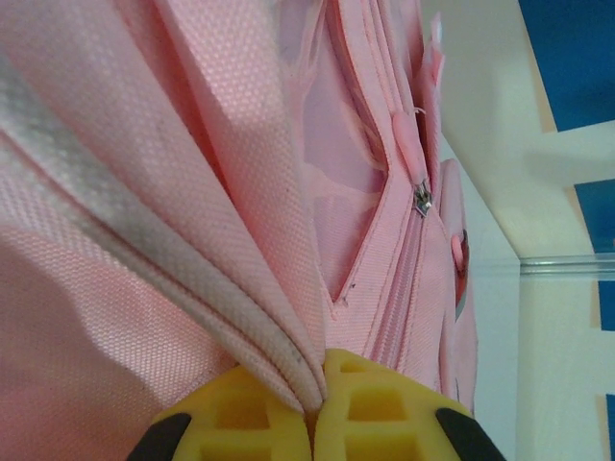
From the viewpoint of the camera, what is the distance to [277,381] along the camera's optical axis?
0.218 ft

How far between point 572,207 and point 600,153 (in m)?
0.138

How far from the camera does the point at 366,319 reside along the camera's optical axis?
6.03 inches

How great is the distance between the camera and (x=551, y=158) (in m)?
0.520

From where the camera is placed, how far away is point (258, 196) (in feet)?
0.241

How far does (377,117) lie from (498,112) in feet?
1.187

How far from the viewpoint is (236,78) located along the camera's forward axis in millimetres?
68

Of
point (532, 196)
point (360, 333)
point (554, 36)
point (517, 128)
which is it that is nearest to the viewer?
point (360, 333)

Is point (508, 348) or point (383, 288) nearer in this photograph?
point (383, 288)

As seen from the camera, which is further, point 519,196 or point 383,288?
point 519,196

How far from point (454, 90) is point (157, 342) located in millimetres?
475

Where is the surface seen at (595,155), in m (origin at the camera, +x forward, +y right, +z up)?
(0.494, 0.380, 0.099)

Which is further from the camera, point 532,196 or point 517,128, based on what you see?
point 532,196

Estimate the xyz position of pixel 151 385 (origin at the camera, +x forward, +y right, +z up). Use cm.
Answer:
(8.0, -3.3, -3.3)

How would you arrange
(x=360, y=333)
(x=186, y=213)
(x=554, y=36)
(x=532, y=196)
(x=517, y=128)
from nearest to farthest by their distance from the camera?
(x=186, y=213), (x=360, y=333), (x=554, y=36), (x=517, y=128), (x=532, y=196)

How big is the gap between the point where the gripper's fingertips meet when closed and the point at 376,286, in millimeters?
75

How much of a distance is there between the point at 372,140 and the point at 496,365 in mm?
558

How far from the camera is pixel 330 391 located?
0.231ft

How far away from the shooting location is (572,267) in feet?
2.441

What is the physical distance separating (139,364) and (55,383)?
0.017 metres

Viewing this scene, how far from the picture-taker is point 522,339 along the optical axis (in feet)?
2.473

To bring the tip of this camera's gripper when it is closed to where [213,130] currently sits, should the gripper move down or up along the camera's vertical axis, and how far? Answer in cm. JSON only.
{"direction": "up", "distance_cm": 5.3}

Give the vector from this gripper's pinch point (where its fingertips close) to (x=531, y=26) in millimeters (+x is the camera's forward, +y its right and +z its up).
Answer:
(275, 219, 236)

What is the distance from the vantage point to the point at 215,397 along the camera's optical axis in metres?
0.069

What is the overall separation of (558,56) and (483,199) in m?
0.285

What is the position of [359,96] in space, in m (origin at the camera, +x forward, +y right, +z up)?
(0.183, 0.025, 0.065)

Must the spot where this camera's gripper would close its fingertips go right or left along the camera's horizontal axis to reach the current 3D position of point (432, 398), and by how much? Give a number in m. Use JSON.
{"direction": "right", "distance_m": 0.021}
